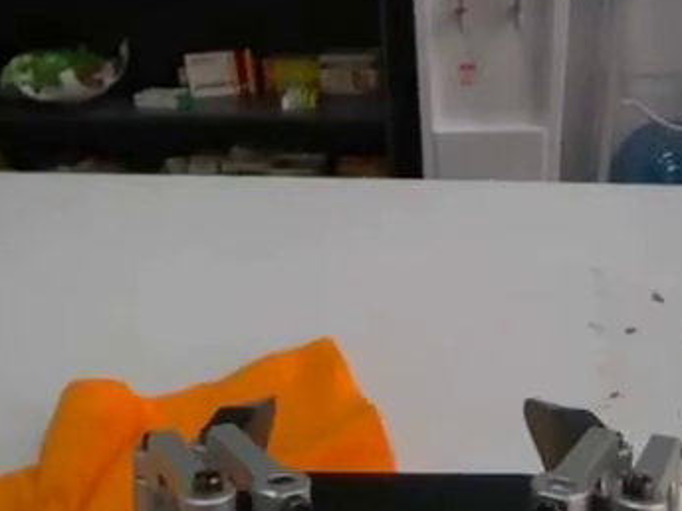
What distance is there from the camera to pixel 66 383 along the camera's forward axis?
0.324 metres

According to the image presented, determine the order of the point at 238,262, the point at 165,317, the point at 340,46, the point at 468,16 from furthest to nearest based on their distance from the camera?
the point at 340,46 → the point at 468,16 → the point at 238,262 → the point at 165,317

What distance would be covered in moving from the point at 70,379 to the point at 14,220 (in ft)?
0.686

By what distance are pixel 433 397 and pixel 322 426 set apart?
0.050m

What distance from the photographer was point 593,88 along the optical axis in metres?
1.581

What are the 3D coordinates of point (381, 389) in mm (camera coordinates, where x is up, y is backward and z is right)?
(-60, -294, 18)

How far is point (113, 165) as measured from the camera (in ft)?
6.838

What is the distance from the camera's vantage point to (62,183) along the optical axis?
0.534 m

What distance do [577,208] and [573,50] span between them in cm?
128.4

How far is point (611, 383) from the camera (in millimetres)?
279

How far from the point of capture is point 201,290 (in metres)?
0.379

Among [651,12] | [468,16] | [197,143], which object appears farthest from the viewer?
[197,143]

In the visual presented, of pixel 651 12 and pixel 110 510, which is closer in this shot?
pixel 110 510

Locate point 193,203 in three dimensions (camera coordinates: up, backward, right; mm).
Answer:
(37, -472, -104)

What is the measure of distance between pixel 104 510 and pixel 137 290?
0.512ft

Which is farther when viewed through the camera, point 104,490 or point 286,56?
point 286,56

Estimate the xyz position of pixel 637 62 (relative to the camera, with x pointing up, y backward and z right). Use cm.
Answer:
(46.3, -154.3, 71.2)

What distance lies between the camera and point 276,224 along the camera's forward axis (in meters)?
0.432

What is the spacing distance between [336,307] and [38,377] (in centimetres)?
15.2

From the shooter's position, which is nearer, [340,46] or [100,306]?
[100,306]

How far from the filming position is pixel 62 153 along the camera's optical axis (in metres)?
2.129

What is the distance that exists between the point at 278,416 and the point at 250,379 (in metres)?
0.026

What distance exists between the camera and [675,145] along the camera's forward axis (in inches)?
57.55
